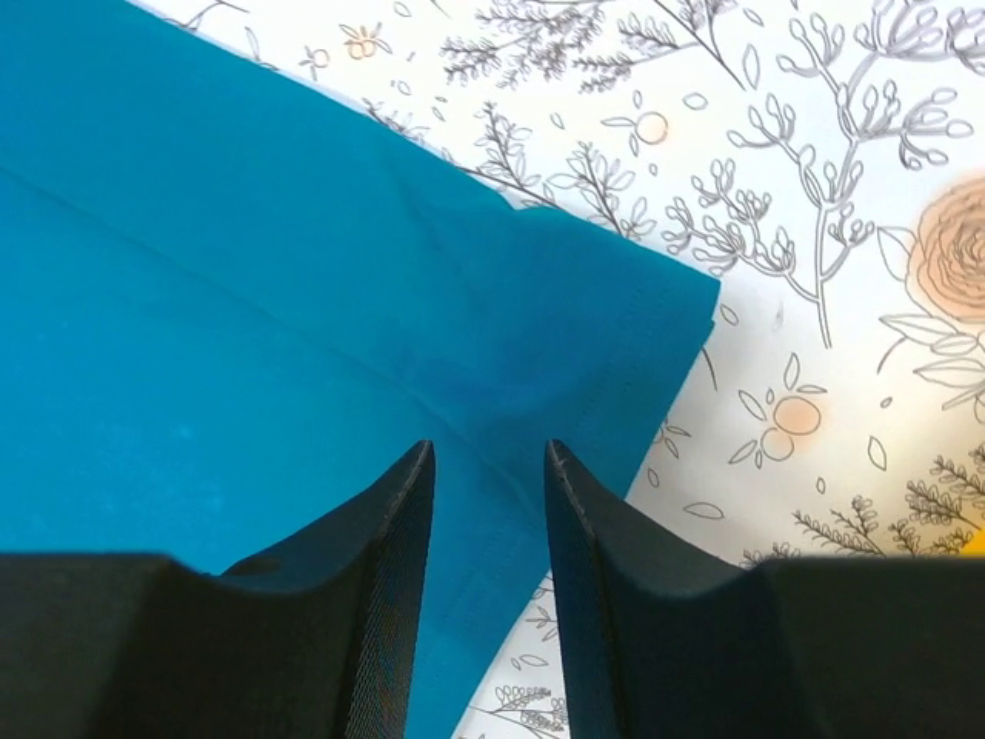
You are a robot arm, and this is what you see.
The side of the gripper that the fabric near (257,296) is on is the left.
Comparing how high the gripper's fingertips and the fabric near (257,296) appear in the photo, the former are lower.
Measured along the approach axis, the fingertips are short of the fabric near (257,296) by 6.9 centimeters.
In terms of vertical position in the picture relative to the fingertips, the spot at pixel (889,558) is further down.
